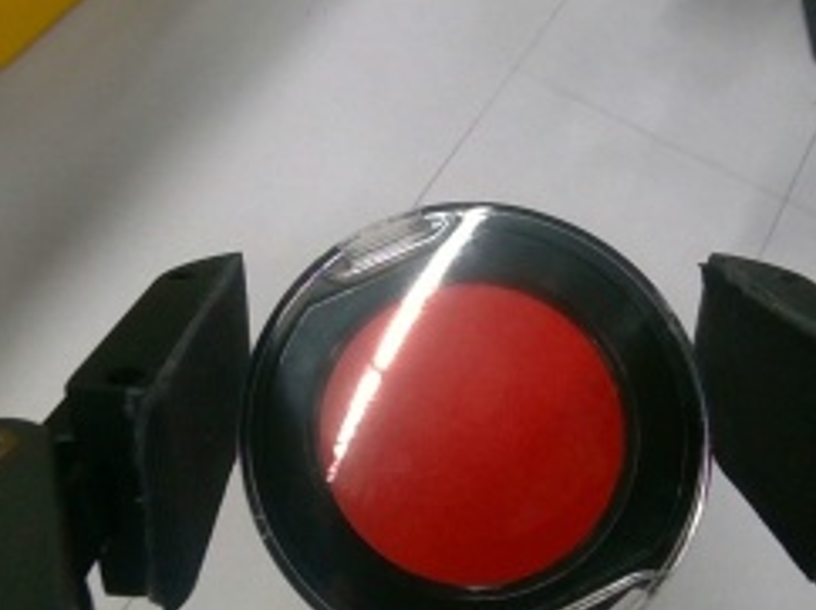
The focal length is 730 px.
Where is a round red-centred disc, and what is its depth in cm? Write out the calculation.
Position in the image: (473, 433)
Edges: (333, 483), (614, 389)
Size in the image = √((614 - 333)² + (483 - 389)²) = 296 px
Real size ≈ 3.6 cm
Depth = focal length × real size / size in the image = 730 × 3.6 / 296 = 8.9 cm
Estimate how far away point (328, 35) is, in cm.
23.6
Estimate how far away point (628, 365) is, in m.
0.09
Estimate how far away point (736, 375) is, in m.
0.10
